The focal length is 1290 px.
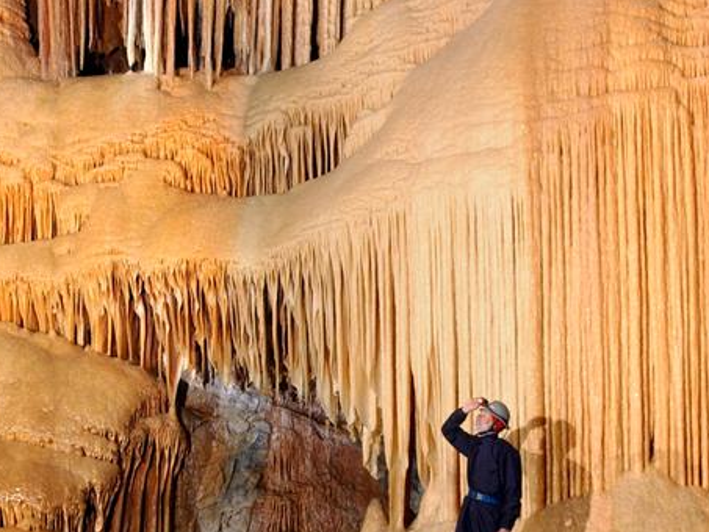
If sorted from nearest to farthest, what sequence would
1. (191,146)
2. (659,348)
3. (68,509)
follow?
(659,348) < (68,509) < (191,146)

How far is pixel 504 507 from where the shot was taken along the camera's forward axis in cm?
715

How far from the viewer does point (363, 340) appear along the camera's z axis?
9.99 m

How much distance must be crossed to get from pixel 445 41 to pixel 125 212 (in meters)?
3.34

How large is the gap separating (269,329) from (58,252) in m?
2.12

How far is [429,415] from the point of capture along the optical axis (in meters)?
9.27

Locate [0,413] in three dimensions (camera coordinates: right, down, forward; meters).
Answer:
(-3.06, 1.28, 11.00)

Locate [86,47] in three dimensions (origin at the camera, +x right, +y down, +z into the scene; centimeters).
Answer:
(-296, -242, 1422)

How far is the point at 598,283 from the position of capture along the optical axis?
27.4ft

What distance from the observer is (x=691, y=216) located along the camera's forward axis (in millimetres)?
8211

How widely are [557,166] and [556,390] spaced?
1505 millimetres

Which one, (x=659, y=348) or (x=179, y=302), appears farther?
(x=179, y=302)

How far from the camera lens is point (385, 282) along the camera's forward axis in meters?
9.76

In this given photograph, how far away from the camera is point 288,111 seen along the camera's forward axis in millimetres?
11921

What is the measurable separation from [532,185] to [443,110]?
1.17 meters

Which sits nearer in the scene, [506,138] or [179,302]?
[506,138]

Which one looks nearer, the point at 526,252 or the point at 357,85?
the point at 526,252

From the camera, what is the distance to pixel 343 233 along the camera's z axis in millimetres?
10185

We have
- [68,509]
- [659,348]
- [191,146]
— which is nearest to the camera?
[659,348]

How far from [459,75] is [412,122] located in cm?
55

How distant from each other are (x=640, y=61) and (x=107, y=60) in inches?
312

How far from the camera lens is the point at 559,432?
830 centimetres

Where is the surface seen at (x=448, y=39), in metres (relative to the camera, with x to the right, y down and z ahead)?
(0.77, -1.85, 10.59)
